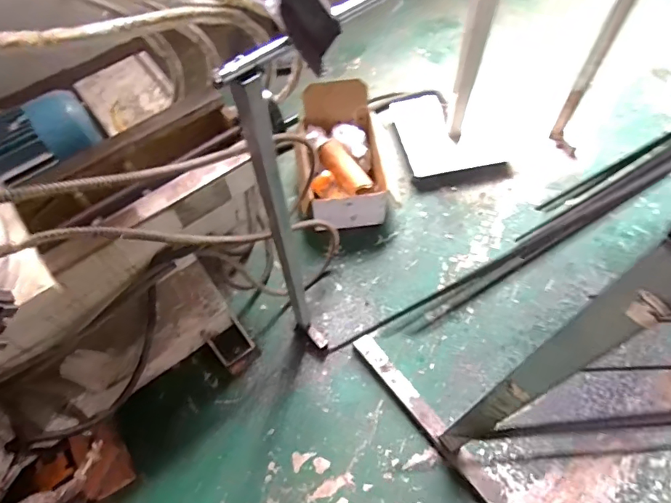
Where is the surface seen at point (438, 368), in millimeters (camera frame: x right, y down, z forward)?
(317, 360, 1487)

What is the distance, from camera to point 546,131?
1907mm

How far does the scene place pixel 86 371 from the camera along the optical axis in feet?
4.037

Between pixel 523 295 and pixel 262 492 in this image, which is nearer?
pixel 262 492

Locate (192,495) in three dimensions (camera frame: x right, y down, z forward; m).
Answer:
(-0.390, 0.663, 1.318)

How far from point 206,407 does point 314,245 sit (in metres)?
0.620

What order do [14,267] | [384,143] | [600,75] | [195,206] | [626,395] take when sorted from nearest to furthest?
[14,267], [195,206], [626,395], [384,143], [600,75]

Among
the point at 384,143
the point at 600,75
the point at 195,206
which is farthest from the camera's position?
the point at 600,75

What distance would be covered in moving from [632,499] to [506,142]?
1224 mm

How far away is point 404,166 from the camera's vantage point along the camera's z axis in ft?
5.793

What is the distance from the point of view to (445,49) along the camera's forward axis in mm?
2099

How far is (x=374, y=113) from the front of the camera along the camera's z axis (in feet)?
5.807

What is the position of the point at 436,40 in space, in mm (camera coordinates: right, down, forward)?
(441, -921, 2115)

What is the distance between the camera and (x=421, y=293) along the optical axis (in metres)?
1.588

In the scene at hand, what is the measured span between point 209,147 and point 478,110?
121.2 centimetres

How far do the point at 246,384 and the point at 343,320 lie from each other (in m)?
0.357

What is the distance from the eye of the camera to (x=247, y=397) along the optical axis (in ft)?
4.715

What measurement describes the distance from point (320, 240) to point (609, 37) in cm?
108.3

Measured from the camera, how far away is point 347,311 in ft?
5.133

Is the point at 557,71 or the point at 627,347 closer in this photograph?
the point at 627,347

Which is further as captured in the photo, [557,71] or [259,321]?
[557,71]

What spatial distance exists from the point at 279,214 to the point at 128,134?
0.500 metres

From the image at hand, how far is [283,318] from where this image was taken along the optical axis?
1539mm
